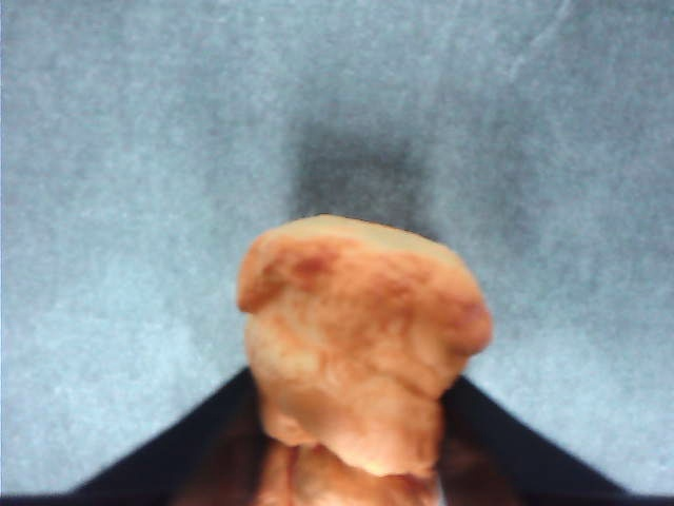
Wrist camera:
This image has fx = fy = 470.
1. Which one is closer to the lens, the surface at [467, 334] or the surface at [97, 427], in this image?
the surface at [467, 334]
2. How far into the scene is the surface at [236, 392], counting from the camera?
approximately 9.7 cm
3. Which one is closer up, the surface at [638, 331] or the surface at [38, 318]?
the surface at [638, 331]
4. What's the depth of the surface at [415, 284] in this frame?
approximately 8.3 cm
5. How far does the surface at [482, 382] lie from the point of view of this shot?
approximately 13.4 cm
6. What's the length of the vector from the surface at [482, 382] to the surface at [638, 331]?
approximately 4.2 cm
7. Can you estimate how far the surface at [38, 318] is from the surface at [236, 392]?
approximately 8.9 cm
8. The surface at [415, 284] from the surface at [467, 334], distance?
approximately 1.3 cm
